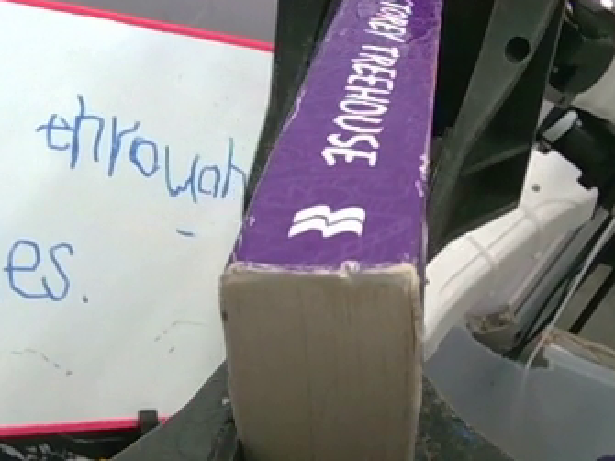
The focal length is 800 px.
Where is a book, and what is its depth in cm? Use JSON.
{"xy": [322, 278], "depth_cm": 7.9}
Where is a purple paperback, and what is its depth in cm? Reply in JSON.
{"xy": [333, 217], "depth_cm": 8.7}
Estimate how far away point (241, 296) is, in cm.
8.3
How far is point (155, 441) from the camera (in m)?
0.095
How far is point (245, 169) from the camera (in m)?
0.627
